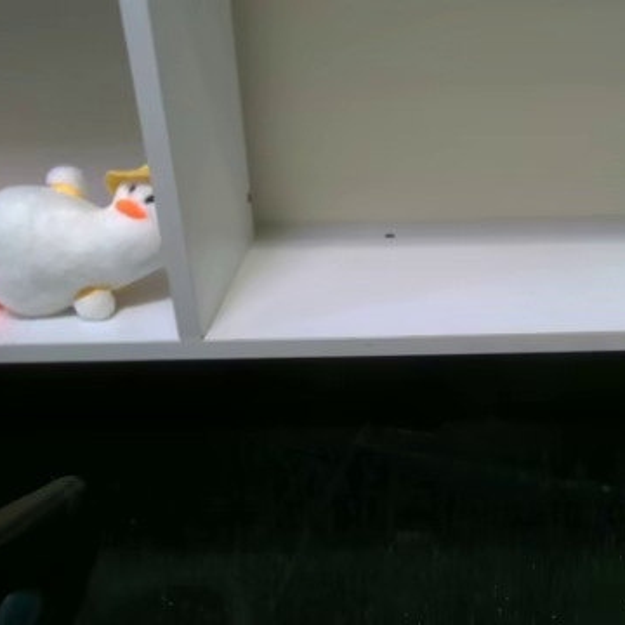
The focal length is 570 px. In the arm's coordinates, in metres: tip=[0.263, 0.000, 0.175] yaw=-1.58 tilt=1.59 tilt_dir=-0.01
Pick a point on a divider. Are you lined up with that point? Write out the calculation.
Divider: pixel (190, 157)
Where the gripper would land, going straight down: below the image
Error right in the image ≈ -0.098 m
Error up in the image ≈ 0.230 m
Image right, in the arm's axes = (cos(yaw), sin(yaw)) = (cos(-1.58), sin(-1.58)) = (-0.009, -1.000)
Image up, in the arm's axes = (-sin(yaw), cos(yaw)) = (1.000, -0.009)
Move = error right × image right + error up × image up = -0.098 × (-0.009, -1.000) + 0.230 × (1.000, -0.009) = (0.231, 0.096) m
Target = tip + move = (0.263, 0.000) + (0.231, 0.096) = (0.494, 0.096) m
Distance to move = √(0.231² + 0.096²) = 0.250 m
Lined up (within 0.02 m)? 0.250 ≥ 0.02, so no
